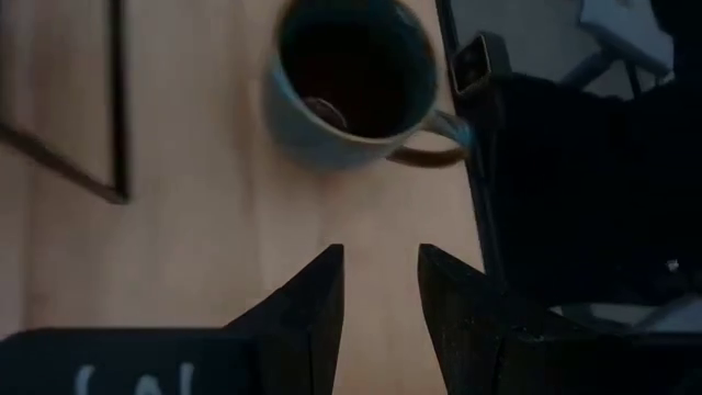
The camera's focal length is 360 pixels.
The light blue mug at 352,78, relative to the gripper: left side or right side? left
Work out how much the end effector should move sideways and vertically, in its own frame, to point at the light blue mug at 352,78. left by 0.012 metres, then up by 0.051 metres
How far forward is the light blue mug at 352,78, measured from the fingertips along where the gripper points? 0.178 metres
